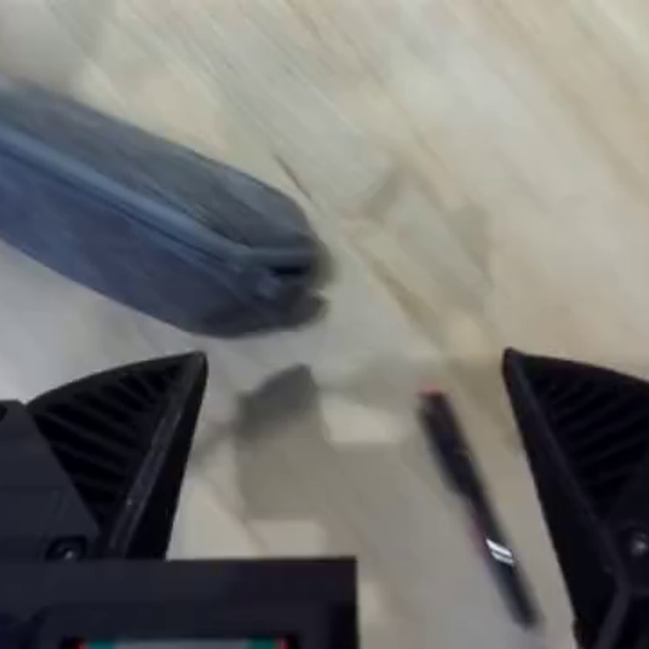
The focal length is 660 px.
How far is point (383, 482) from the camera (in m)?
0.34
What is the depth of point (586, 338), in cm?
34.5
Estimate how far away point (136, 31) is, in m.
0.36
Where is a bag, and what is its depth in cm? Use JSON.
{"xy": [141, 217], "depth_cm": 26.2}
